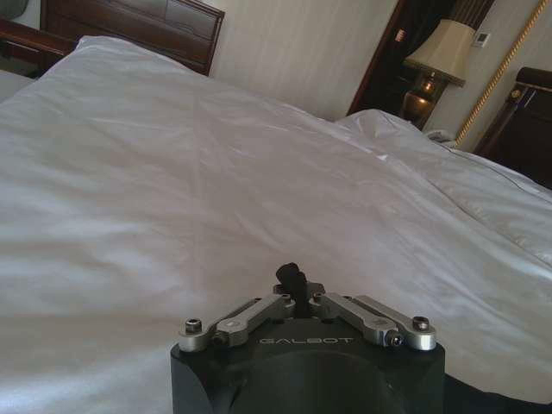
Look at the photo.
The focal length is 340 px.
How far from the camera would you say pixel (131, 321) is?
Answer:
24.6 cm
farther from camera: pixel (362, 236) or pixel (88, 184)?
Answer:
Pixel (362, 236)
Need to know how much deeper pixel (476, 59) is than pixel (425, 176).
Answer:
116.4 cm
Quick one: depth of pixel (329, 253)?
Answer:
46.2 cm
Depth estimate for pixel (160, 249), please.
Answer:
32.5 cm
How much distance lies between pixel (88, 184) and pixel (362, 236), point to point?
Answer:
38.8 cm
